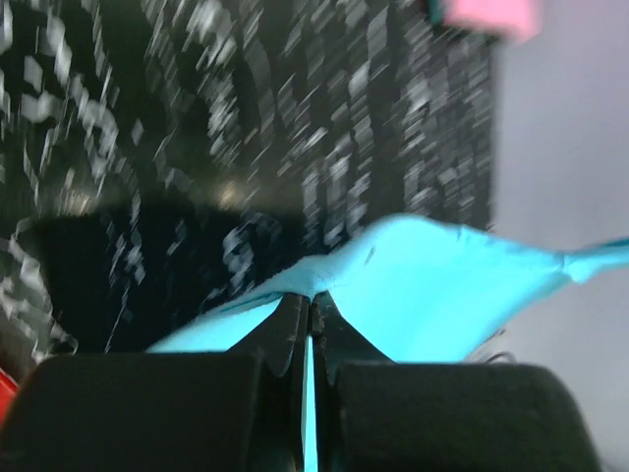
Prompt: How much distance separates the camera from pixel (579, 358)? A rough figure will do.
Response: Depth: 74 cm.

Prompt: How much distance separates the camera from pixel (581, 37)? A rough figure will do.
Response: Depth: 65 cm.

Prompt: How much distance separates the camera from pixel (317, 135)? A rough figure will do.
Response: Depth: 43 cm.

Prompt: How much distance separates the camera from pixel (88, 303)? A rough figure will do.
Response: Depth: 29 cm.

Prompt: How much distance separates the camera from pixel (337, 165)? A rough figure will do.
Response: Depth: 45 cm.

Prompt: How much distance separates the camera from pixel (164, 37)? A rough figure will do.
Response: Depth: 31 cm.

